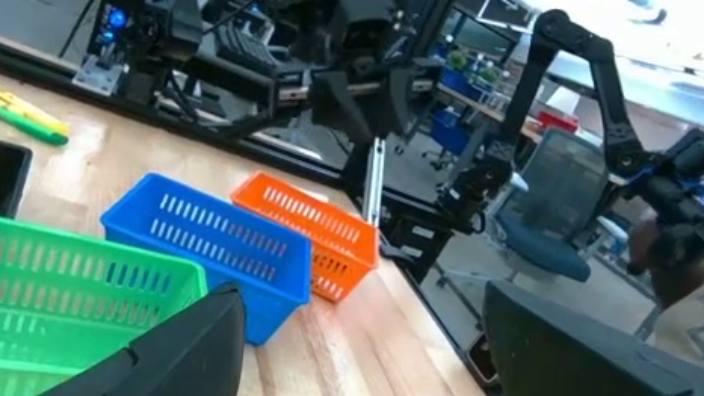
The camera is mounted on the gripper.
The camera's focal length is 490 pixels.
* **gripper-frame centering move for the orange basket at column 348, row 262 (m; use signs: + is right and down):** [0.02, 0.15]
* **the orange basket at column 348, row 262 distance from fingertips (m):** 0.35
